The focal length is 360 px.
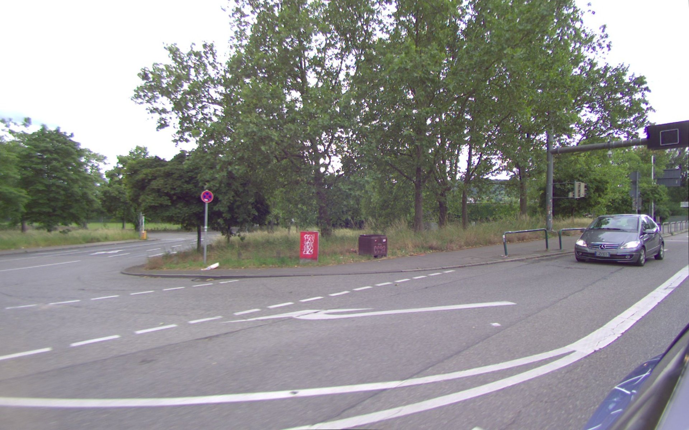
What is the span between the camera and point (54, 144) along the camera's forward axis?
34.1 metres

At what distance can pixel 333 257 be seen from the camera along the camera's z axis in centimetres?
1210

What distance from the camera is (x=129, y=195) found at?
54.7 feet

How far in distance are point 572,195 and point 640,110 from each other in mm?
7852

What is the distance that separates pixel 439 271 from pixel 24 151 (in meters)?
40.3

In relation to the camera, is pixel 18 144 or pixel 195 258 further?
pixel 18 144

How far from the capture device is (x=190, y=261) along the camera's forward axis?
12962 millimetres

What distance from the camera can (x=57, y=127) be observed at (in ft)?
116

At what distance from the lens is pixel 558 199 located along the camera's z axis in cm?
2811

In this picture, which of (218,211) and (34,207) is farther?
(34,207)

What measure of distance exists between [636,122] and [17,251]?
149ft

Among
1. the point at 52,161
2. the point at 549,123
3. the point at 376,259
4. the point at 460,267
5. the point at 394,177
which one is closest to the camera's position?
the point at 460,267

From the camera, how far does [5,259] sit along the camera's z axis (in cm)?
1984

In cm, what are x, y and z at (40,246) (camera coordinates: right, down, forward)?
(-2505, 288, 2983)

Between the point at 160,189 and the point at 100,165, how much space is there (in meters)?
68.4

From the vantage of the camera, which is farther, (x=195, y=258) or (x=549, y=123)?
(x=549, y=123)

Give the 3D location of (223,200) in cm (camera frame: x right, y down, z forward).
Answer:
(-462, -41, 1412)

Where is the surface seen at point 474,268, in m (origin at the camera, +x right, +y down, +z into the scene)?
(3.94, 1.63, 10.46)

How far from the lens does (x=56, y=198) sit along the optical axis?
35.5 metres

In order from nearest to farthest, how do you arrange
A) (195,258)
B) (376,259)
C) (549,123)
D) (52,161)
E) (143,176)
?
(376,259) → (195,258) → (143,176) → (549,123) → (52,161)

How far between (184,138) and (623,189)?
5155 cm

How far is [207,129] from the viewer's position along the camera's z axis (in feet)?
45.1

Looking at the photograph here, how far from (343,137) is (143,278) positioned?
844 centimetres
